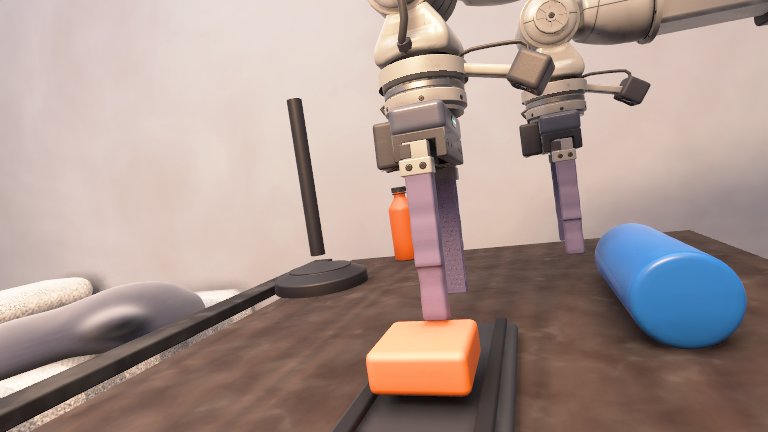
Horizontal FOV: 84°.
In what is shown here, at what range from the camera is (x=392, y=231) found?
0.811 meters

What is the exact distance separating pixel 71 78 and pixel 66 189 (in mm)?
364

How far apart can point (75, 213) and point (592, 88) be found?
159.7 cm

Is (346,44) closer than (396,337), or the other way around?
(396,337)

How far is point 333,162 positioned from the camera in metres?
1.123

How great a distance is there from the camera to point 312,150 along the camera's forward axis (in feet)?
3.735

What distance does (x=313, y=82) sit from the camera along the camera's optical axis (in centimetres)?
111.7

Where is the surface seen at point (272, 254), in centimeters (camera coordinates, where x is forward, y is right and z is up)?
(121.2, -31.6, -10.9)

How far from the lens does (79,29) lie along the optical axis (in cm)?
134.5

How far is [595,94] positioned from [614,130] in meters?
0.087

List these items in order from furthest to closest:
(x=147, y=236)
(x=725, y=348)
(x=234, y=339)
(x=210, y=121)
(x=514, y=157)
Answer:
(x=147, y=236) → (x=210, y=121) → (x=514, y=157) → (x=234, y=339) → (x=725, y=348)

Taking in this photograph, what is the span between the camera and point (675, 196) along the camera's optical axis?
89.1cm

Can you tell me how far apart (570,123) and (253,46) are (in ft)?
3.189

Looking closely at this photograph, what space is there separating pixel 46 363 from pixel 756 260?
110.1cm

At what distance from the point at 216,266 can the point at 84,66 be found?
773mm

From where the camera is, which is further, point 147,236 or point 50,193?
point 50,193

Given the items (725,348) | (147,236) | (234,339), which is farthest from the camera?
(147,236)

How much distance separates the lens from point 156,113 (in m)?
1.286

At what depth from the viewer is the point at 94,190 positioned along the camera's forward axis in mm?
1398

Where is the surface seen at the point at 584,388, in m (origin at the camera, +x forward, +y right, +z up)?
(0.267, 0.125, -0.108)

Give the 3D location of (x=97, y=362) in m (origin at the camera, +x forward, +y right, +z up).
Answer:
(0.412, -0.276, -0.141)

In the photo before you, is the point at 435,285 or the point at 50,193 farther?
the point at 50,193

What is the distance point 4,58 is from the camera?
4.798ft
